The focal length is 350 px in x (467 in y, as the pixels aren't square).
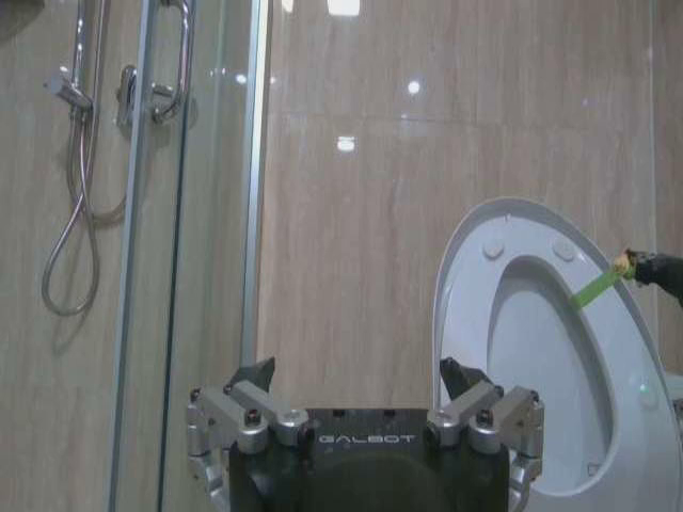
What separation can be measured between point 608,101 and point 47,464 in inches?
64.94

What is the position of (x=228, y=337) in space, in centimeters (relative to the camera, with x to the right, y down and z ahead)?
(-27.3, 13.9, 83.2)

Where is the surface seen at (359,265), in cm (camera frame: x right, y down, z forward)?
(4.5, 0.9, 94.0)

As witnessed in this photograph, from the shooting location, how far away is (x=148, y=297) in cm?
56.0

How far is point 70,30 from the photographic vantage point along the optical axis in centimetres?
98.3

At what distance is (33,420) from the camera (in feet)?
2.932

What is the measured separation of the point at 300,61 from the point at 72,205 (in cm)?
68.7

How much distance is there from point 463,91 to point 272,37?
55.1cm

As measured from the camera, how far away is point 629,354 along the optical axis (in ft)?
1.881

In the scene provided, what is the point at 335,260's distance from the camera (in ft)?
3.096

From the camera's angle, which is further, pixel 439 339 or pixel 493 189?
pixel 493 189

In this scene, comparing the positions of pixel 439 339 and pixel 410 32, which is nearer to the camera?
pixel 439 339

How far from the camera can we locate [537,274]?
2.152 feet

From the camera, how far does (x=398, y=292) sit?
0.931 metres

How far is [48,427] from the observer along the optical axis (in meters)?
0.891

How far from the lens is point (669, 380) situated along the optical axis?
2.565ft

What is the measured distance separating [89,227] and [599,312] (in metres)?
1.184

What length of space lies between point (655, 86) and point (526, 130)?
35.8 cm

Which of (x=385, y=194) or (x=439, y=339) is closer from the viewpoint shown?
(x=439, y=339)

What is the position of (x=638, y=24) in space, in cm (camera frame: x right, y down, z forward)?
(82.6, -49.3, 95.1)

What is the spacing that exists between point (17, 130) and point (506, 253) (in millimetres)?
1277
